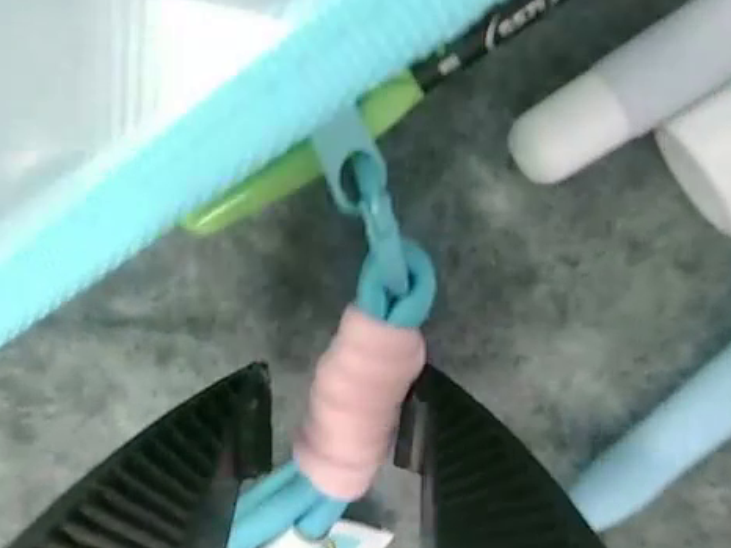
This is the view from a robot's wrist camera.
Does the gap between the lens and pixel [701, 201] exceed 200 mm? No.
How far does the black pen at [518, 18] sit from the white marker at [689, 73]? No need to be exact. Reply in plain English. Estimated: 26 mm.
Which is the closer of the two, pixel [642, 58] or the light blue pen at [703, 420]? Reply in plain English. Pixel [642, 58] is closer to the camera.
How far is the black pen at [518, 18] from where the picture was taken? No need to be exact. Reply in plain English. It's 101 mm away.
Can you measure the light blue pen at [703, 420] to the green pen at [280, 181]? No need to be exact. Reply in plain English. Approximately 85 mm.
What's the camera depth reading for the white marker at [689, 73]? No need to be exact. Reply in plain English. Roughly 104 mm from the viewpoint.
What's the z-distance of the green pen at [280, 181] from the camera? No need to be exact. Reply in plain English. Around 110 mm.
